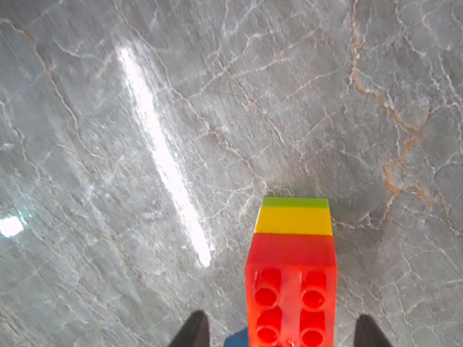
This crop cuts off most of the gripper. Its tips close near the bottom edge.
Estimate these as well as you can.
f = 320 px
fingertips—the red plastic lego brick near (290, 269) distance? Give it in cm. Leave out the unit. 1.9
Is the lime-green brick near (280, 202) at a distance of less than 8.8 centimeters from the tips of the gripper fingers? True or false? True.
